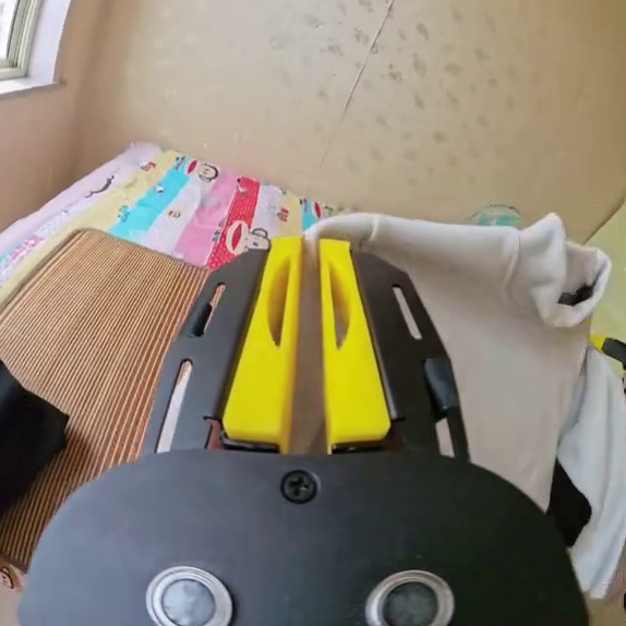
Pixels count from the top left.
Q1. The surface at (113, 344) closer than the surface at (168, 22)? True or false?
A1. True

Q2. The surface at (173, 9) closer than the surface at (453, 208)? True or false?
A2. True

Q3. The surface at (263, 32) closer than the surface at (563, 122)? True or false?
A3. True

Q4. What is the direct line distance between the surface at (263, 32) and the surface at (453, 208)? Tell me briefly.
A4. Around 129.7 centimeters, point to point.

Q5. i need the depth for the surface at (199, 200)
Tell me briefly.
A5. Approximately 107.9 centimeters.

